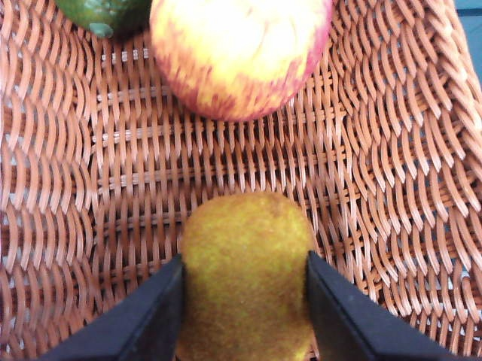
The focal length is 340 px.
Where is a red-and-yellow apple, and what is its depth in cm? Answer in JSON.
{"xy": [241, 53], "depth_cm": 11.7}
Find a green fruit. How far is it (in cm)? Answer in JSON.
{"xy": [105, 11], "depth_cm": 14.7}
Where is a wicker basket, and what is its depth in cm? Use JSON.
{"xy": [392, 189], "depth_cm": 15.8}
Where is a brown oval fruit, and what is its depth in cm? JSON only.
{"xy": [245, 279], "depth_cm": 10.8}
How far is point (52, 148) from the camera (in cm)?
14.2
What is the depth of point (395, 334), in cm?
7.3
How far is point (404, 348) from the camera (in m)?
0.068
